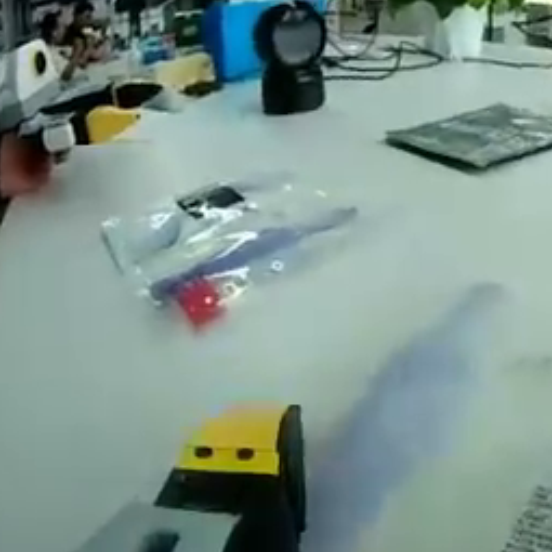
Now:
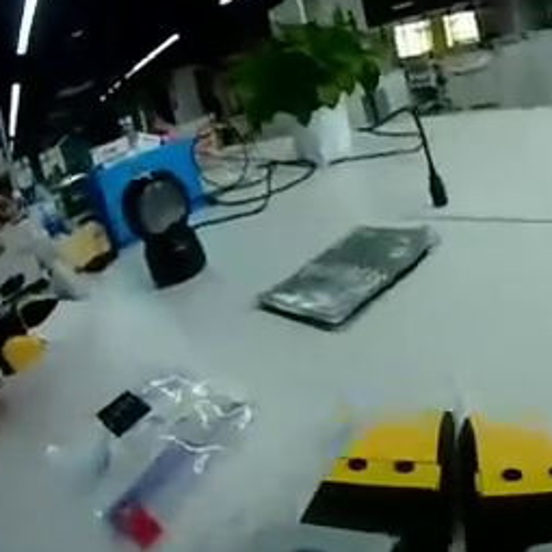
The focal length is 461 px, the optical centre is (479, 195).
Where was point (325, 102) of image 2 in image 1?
[471, 2]
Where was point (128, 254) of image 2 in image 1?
[234, 88]
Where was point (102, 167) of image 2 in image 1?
[228, 2]
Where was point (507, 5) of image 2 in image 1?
out of view
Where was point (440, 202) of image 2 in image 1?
out of view
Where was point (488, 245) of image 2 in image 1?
out of view
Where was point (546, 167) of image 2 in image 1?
out of view
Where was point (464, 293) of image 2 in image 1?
out of view
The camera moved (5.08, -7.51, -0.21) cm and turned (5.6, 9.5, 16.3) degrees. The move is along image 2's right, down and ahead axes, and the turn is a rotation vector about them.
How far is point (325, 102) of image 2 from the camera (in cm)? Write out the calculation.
In image 1: (471, 2)
Lens distortion: too large to triangulate
Depth by eye: about 86.9 cm
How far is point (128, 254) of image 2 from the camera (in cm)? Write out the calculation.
In image 1: (234, 88)
Lens distortion: too large to triangulate
Depth by eye: about 61.9 cm
